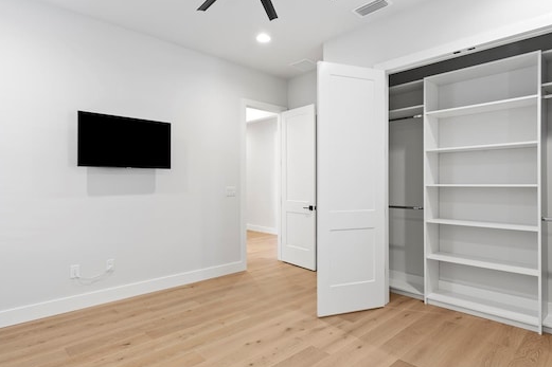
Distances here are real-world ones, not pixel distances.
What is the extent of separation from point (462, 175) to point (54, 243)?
13.5 ft

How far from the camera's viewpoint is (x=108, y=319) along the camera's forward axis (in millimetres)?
3018

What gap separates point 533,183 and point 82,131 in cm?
429

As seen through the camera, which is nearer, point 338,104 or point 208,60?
point 338,104

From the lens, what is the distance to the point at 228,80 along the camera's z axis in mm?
4508

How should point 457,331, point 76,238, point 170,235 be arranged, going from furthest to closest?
point 170,235
point 76,238
point 457,331

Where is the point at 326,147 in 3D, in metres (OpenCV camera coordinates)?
(0.48, -0.34, 3.00)

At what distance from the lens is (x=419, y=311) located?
10.0ft

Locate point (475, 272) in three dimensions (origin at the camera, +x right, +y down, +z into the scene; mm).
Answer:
(2037, 907, 3228)

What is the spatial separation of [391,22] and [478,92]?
113cm

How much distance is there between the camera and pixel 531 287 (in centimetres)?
288

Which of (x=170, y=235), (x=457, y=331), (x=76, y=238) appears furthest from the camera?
(x=170, y=235)

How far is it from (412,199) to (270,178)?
15.2ft

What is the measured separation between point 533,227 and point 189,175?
361 centimetres

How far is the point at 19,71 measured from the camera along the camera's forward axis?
298cm

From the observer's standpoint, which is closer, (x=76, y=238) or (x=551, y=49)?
(x=551, y=49)

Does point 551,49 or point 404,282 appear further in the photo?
point 404,282

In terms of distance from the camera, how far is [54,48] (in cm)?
316

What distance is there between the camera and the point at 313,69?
4.81 metres

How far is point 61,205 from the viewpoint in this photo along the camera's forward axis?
3.19m

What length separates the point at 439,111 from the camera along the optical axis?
3.10 meters

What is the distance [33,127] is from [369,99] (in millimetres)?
3181

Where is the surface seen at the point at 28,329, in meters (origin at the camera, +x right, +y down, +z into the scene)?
(-2.13, 1.25, 2.85)
